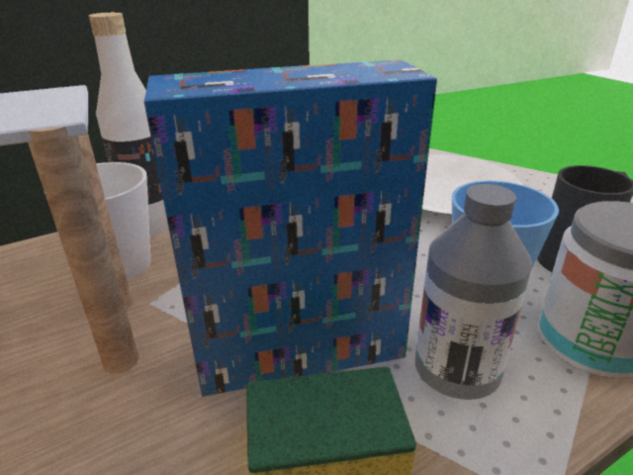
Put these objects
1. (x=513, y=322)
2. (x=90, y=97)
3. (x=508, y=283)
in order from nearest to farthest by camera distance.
(x=508, y=283), (x=513, y=322), (x=90, y=97)

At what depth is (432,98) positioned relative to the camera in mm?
285

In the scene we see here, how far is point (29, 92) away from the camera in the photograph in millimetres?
352

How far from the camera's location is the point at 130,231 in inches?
18.27

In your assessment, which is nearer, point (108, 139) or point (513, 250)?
point (513, 250)

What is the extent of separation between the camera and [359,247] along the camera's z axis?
0.327 m

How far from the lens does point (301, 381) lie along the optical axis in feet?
1.093

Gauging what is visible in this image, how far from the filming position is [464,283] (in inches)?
12.17

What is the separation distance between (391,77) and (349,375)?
0.644ft

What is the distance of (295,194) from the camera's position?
0.296 m

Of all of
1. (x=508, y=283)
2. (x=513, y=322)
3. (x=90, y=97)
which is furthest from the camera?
(x=90, y=97)

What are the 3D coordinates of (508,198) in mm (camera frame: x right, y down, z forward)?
(119, -24, 303)

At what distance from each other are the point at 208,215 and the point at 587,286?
0.876ft

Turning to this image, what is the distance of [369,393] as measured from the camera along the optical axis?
0.324 metres

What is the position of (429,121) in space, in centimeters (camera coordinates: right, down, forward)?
(6.8, -6.9, 29.2)

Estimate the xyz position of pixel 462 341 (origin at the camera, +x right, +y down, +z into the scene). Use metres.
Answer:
(0.099, 0.071, 0.332)

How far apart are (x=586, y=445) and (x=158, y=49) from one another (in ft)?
2.667

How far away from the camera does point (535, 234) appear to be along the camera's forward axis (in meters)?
0.397

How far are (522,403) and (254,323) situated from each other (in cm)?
20.3

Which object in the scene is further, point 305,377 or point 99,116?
point 99,116

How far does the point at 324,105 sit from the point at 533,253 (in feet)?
0.807

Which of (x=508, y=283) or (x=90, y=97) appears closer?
(x=508, y=283)

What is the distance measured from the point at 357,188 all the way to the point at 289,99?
71 mm
